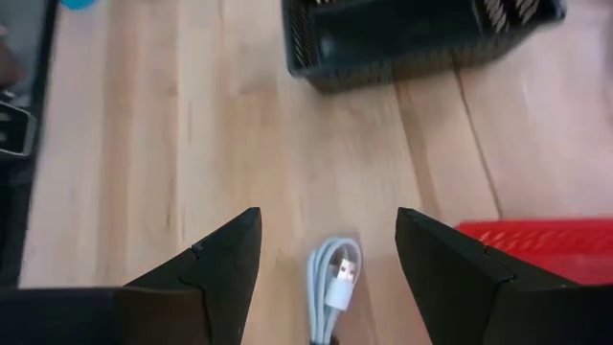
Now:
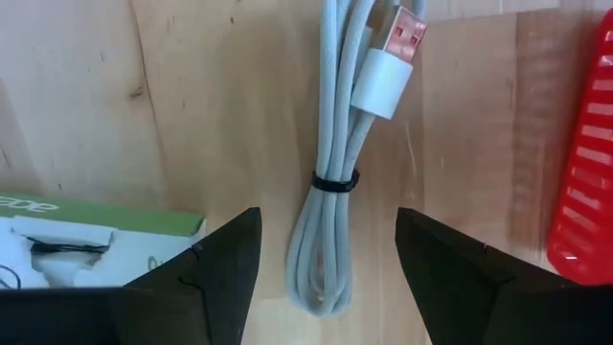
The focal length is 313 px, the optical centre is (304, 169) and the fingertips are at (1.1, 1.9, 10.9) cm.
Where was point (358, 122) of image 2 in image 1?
[329, 313]
